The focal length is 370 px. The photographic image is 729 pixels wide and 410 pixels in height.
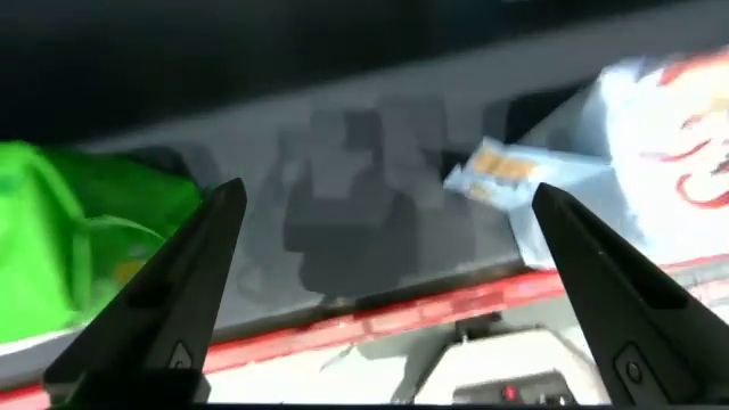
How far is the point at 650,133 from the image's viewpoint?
125 mm

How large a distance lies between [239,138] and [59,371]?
0.674 ft

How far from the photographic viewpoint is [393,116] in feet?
0.814

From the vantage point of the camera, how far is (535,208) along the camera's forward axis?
12.8cm

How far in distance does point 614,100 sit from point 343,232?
15.5 cm

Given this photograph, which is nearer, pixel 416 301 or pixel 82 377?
pixel 82 377

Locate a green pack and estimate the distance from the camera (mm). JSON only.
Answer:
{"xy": [80, 229], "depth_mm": 131}

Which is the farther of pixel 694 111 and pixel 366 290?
pixel 366 290

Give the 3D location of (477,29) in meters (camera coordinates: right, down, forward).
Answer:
(0.078, -0.125, 0.255)

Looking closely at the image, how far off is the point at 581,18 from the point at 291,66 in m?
0.199

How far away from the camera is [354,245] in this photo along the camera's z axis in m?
0.234

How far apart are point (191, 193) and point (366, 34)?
0.157 metres

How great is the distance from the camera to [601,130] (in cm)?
13.0

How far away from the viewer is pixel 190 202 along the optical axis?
220 mm

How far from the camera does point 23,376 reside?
23.1 cm

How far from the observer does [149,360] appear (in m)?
0.069

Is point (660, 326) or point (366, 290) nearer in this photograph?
point (660, 326)

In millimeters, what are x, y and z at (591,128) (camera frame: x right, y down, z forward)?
(83, -30, 135)
